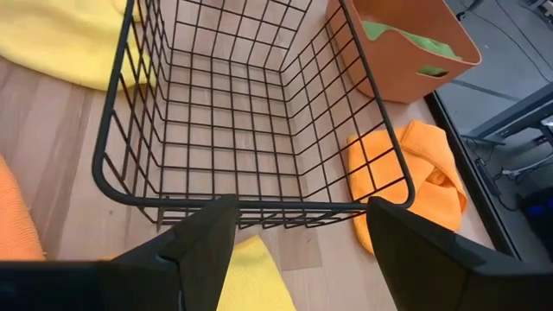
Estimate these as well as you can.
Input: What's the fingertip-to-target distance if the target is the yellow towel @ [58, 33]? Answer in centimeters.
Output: Close to 31.8 centimeters.
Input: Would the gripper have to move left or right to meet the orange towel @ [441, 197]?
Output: right
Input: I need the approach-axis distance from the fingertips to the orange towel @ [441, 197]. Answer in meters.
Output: Around 0.223 meters to go.
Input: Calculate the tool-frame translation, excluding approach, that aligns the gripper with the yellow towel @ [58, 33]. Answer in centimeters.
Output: To center the yellow towel @ [58, 33] on the tool axis, the gripper moves 23.0 centimeters to the left and 7.4 centimeters up.
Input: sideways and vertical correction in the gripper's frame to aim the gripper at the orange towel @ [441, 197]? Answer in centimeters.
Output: The gripper should go 19.9 centimeters to the right and 12.0 centimeters down.
